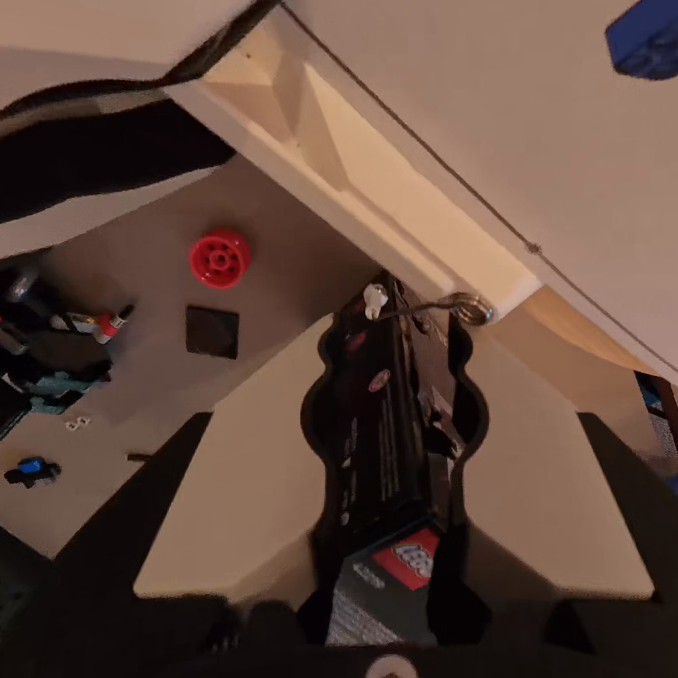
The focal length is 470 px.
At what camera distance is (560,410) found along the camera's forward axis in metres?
0.09

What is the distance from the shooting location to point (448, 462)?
5.09 inches

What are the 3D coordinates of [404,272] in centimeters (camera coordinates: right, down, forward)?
(1.6, -1.5, 10.7)

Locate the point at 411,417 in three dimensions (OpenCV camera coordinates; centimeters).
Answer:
(2.2, 2.3, 13.4)

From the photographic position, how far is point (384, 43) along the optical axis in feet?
0.26

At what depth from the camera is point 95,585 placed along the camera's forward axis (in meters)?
0.07

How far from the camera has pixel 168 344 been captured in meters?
0.33

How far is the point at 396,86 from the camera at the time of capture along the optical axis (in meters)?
0.08

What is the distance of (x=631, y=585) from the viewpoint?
0.186 feet

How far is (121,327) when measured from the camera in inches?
12.76

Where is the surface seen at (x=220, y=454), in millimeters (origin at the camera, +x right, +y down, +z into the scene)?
(-20, 21, 85)

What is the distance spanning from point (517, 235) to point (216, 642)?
0.295 ft

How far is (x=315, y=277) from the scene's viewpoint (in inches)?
11.73
